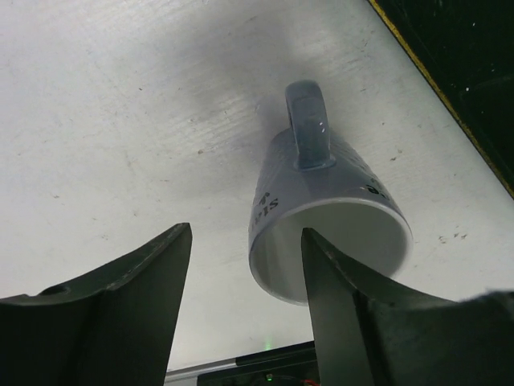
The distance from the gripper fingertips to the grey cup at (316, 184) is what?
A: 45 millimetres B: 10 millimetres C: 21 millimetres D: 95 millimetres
A: 45 millimetres
